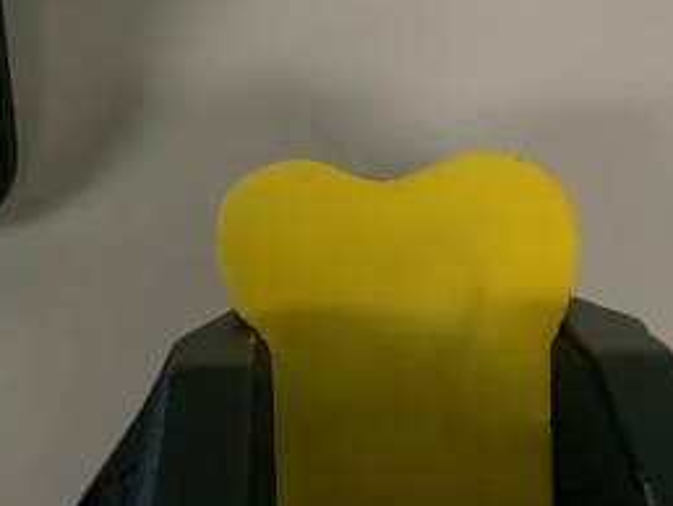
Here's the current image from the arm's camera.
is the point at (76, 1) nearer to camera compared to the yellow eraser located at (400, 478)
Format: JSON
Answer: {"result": false}
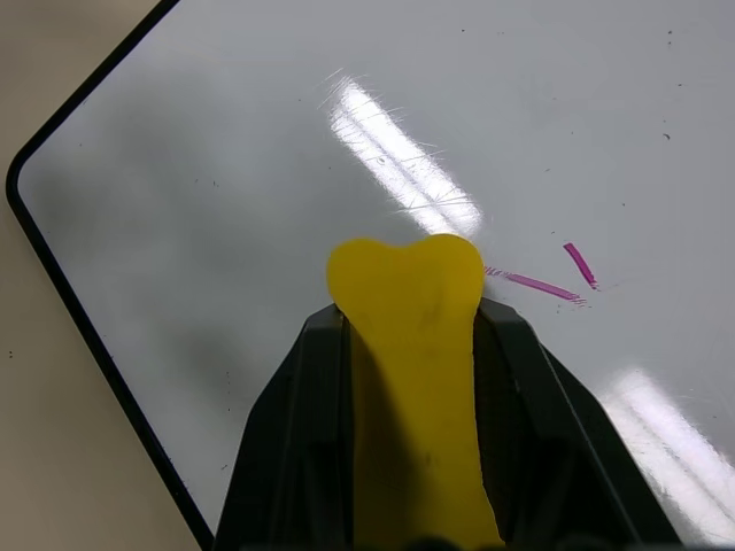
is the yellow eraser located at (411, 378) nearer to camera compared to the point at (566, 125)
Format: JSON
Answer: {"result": true}
